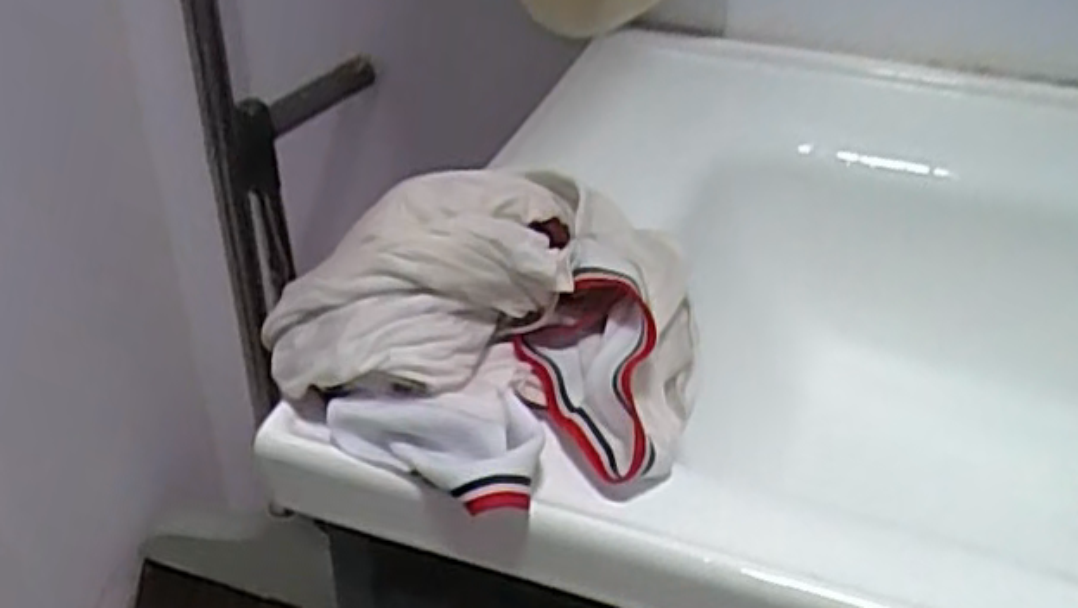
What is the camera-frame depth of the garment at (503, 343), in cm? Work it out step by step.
Edges: (260, 335), (695, 335)
Real size parallel to the image plane ≈ 17.2 cm
Size in pixels = 695 - 260 = 435 px
Focal length ≈ 1090 px
Distance = focal length × real size / size in pixels = 1090 × 17.2 / 435 = 43.1 cm
